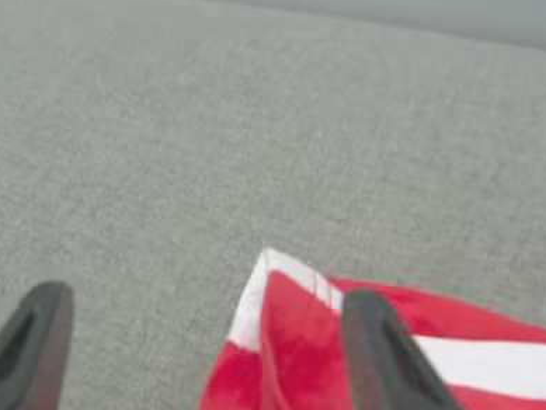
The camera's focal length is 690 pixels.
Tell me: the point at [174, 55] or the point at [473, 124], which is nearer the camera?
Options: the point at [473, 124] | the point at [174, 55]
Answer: the point at [473, 124]
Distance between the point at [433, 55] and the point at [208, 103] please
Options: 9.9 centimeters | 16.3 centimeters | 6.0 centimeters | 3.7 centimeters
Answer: 9.9 centimeters
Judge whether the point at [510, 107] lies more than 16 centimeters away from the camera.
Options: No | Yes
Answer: Yes
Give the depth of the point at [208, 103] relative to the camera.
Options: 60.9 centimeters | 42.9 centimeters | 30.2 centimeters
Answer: 30.2 centimeters
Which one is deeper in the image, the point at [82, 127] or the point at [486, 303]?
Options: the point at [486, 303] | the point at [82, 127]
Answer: the point at [82, 127]
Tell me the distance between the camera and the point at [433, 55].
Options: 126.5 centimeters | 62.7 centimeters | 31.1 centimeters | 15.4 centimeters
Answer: 31.1 centimeters
